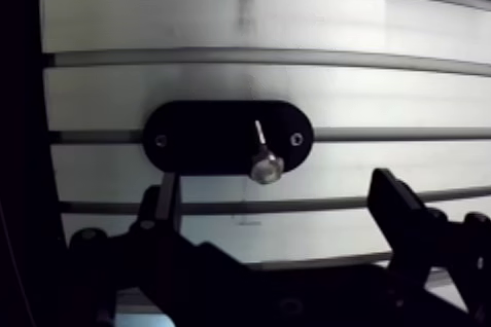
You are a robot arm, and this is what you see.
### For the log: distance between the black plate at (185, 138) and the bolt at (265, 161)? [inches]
about 2.2in

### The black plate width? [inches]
about 1.7in

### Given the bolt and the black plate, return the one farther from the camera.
the black plate

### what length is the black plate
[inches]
about 4.1in

